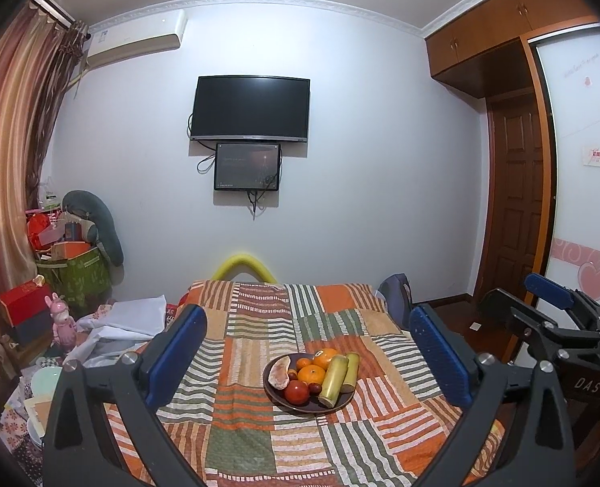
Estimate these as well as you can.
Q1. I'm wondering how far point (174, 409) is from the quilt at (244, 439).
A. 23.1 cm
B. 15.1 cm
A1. B

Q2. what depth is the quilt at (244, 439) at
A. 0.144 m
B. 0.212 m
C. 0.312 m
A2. C

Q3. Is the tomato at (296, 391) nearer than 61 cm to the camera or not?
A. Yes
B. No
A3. A

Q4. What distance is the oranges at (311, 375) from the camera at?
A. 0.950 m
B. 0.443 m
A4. B

